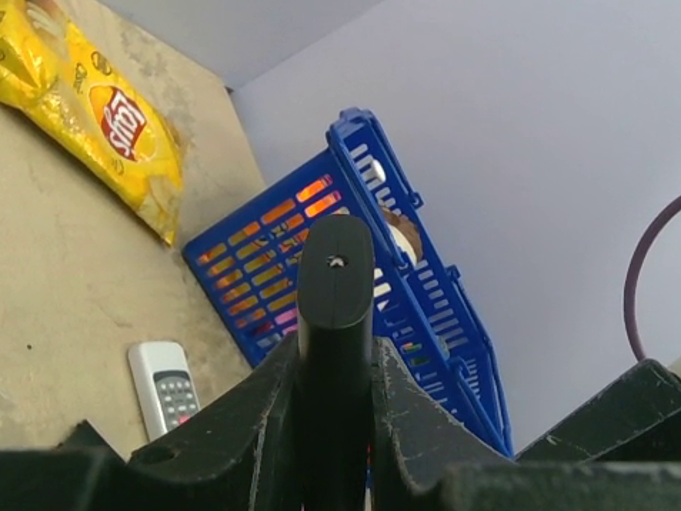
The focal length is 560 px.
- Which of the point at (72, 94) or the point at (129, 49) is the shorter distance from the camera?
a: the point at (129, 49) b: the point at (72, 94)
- b
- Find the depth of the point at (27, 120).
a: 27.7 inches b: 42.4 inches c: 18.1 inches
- c
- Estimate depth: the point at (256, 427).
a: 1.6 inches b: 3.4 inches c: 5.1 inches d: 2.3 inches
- b
